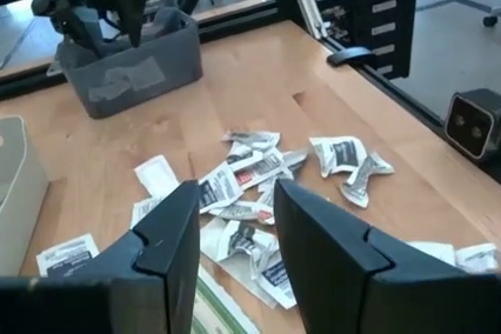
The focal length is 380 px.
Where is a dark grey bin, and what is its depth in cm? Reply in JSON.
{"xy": [120, 80], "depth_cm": 49.4}
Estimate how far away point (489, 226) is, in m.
0.258
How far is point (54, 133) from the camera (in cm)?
52.2
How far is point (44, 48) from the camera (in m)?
3.144
